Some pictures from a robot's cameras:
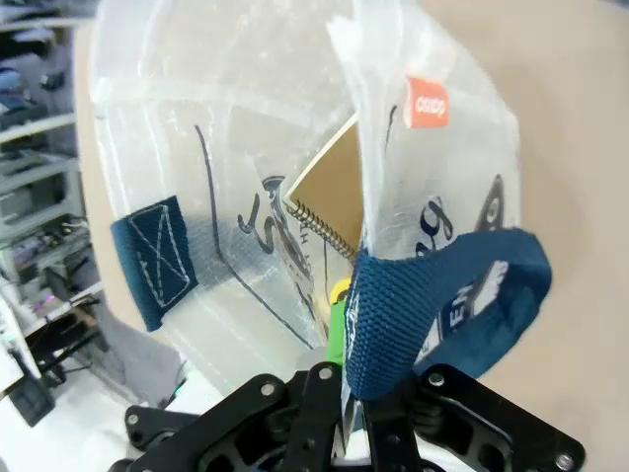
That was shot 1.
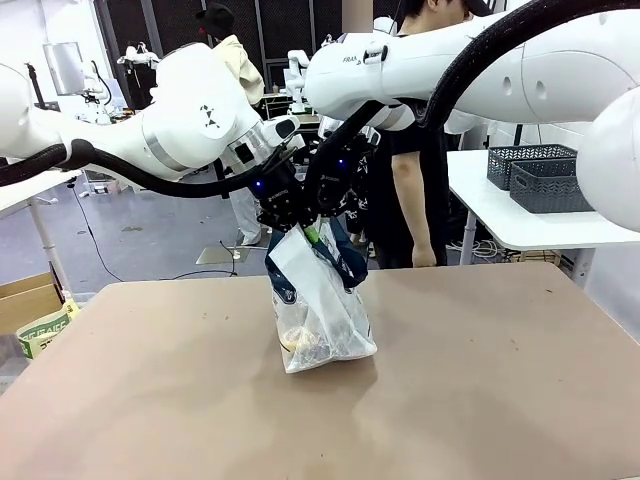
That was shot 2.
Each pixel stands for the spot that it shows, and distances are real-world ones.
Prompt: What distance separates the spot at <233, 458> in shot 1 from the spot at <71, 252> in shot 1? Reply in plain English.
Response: About 267 centimeters.

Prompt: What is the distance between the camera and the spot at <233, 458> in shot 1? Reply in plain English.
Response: 9 centimeters or so.

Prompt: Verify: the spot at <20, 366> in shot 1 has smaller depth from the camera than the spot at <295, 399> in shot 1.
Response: no

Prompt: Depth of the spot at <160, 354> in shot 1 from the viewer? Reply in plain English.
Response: 222 centimeters, roughly.

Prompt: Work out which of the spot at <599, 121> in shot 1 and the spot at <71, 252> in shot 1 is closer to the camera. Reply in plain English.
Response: It looks like the spot at <599, 121> in shot 1 is nearer.

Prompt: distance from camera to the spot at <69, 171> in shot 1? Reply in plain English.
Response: Estimated at 182 centimeters.

